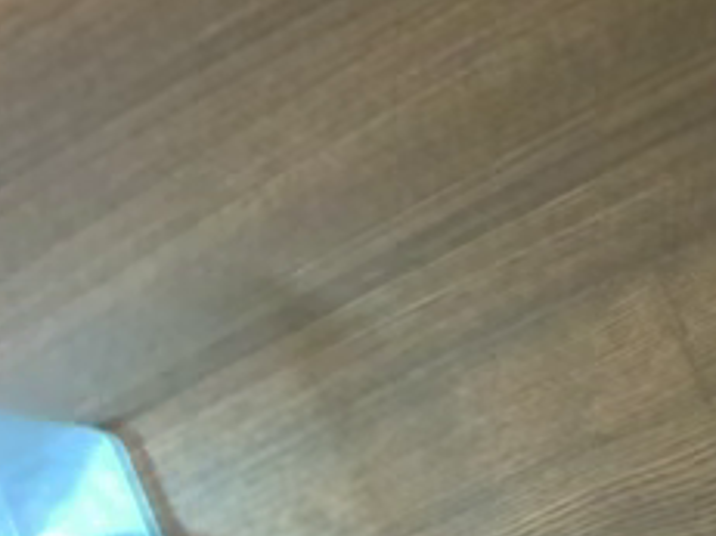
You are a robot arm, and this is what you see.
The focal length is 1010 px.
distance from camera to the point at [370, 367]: 16.9 inches
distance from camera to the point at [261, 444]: 17.5 inches
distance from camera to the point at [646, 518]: 14.5 inches
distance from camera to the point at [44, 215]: 20.2 inches
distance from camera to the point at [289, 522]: 17.0 inches
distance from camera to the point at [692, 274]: 14.9 inches
